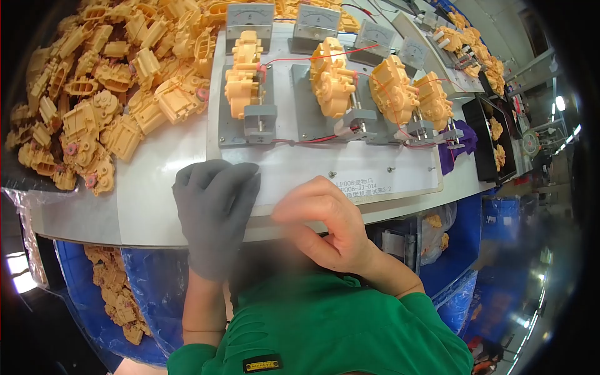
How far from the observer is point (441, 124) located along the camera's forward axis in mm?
225

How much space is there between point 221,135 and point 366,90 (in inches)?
8.74

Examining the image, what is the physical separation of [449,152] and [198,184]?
1.792ft

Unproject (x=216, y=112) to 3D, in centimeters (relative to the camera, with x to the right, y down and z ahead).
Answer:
(-9.5, -9.0, 21.4)

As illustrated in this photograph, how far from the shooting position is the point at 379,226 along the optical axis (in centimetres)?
64.5

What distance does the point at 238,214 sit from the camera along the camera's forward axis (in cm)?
19.1

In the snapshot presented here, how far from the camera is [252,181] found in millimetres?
202

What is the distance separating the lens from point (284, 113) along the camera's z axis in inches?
9.36

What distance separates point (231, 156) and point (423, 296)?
0.37 meters

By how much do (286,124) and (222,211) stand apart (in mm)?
134

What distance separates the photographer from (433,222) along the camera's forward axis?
0.69m

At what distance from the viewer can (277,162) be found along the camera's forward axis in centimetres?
23.0

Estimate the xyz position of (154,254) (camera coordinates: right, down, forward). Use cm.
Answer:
(-33.5, 16.9, 35.3)

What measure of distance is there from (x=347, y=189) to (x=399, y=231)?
0.40m

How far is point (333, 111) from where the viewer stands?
189 mm

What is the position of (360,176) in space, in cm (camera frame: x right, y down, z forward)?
(9.2, -1.1, 25.3)

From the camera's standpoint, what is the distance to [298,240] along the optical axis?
15.9cm
